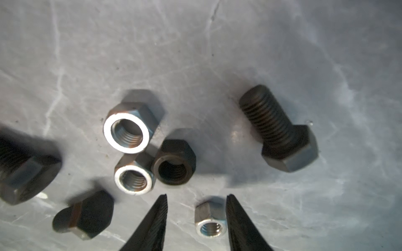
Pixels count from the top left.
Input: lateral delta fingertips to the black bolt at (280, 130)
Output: Should be 4.1 centimeters to the right.
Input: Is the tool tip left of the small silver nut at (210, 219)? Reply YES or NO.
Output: YES
